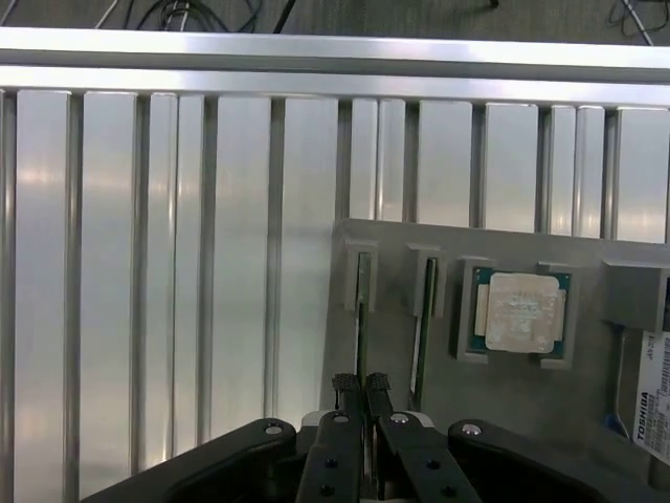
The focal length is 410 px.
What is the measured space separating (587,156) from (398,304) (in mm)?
144

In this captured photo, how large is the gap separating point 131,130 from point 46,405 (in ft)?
0.56

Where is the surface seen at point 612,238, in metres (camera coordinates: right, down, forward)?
(0.166, -0.011, 0.243)

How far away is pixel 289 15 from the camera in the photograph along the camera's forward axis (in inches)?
42.78

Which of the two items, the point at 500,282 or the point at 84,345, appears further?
the point at 84,345

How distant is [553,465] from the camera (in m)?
0.08

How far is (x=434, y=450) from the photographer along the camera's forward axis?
0.294ft

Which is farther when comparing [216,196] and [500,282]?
[216,196]

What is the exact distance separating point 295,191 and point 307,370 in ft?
0.35

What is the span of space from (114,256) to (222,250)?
0.06 meters

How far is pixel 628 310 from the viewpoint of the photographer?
220 mm

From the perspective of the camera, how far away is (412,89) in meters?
0.24

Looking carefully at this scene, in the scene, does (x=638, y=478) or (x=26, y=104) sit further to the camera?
(x=26, y=104)

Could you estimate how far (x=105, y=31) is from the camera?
241mm

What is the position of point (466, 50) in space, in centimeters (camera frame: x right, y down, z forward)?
(7.9, -12.2, 24.3)

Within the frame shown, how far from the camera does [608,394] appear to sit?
9.34 inches

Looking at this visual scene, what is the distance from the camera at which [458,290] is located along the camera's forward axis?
23.3 centimetres
